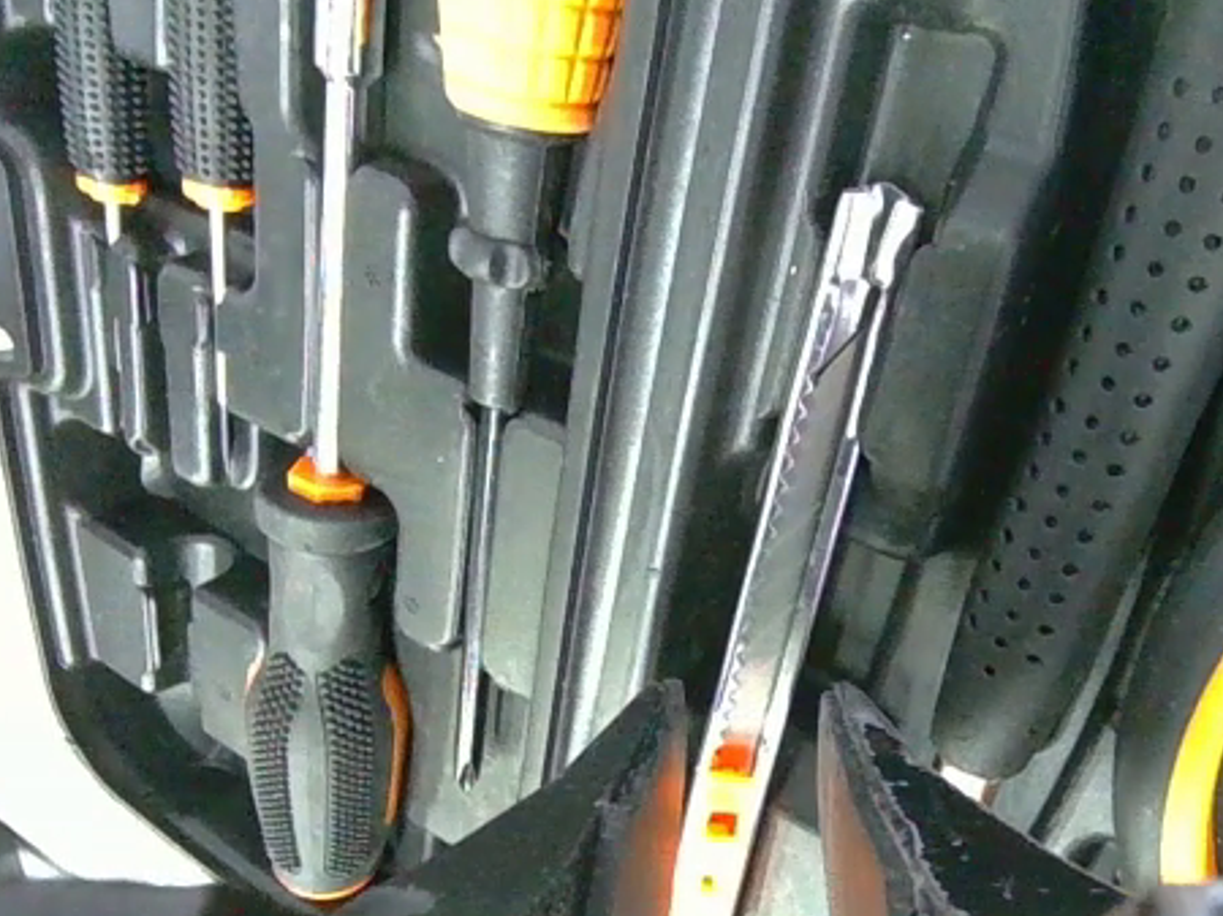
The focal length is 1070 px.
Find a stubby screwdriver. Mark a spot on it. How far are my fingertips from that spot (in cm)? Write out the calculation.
Where the fingertips would meet: at (749, 705), depth ≈ 14.9 cm
Stubby screwdriver: at (101, 85), depth ≈ 17.9 cm
Ahead = object depth - fingertip depth = 17.9 - 14.9 = 3.0 cm
Right of the fingertips ≈ -11.1 cm
Down from the fingertips ≈ -10.2 cm
Straight-line distance = √(ahead² + right² + down²) = √(3.0² + (-11.1)² + (-10.2)²) = 15.4 cm
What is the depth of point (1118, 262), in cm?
11.6
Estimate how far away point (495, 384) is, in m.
0.160
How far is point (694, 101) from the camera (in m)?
0.121
